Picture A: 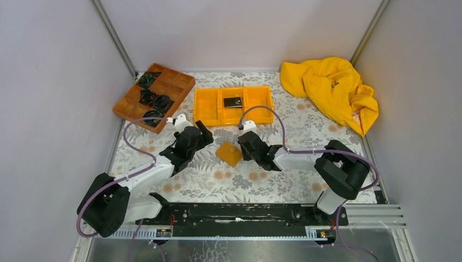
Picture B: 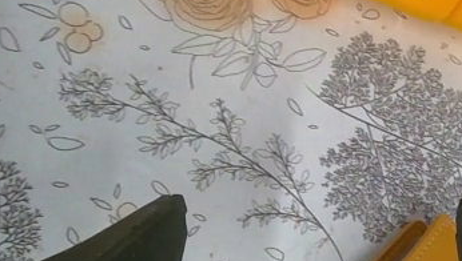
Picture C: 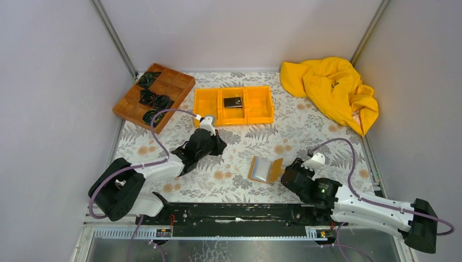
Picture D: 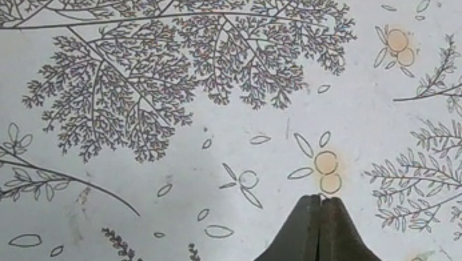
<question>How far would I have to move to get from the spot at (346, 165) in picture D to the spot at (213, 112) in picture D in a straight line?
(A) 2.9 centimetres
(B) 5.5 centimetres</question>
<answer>(B) 5.5 centimetres</answer>
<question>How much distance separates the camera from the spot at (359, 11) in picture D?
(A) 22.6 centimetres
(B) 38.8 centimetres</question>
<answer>(A) 22.6 centimetres</answer>
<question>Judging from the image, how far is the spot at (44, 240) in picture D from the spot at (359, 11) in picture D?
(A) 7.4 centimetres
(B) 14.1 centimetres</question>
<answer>(B) 14.1 centimetres</answer>
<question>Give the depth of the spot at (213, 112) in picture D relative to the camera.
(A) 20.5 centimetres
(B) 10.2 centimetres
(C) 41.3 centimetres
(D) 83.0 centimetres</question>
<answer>(A) 20.5 centimetres</answer>
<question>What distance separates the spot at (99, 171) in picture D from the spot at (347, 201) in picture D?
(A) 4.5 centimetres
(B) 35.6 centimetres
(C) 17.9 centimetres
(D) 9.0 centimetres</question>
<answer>(D) 9.0 centimetres</answer>
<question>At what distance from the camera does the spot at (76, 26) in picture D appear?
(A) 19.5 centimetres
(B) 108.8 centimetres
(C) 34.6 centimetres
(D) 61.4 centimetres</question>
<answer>(A) 19.5 centimetres</answer>
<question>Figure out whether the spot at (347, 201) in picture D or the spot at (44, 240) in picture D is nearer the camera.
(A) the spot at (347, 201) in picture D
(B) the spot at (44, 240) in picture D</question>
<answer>(B) the spot at (44, 240) in picture D</answer>
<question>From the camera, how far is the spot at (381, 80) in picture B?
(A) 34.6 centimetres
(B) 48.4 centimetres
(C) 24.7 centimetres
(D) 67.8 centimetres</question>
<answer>(C) 24.7 centimetres</answer>
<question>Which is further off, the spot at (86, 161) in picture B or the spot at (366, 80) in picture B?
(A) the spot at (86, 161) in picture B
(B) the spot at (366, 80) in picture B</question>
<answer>(B) the spot at (366, 80) in picture B</answer>
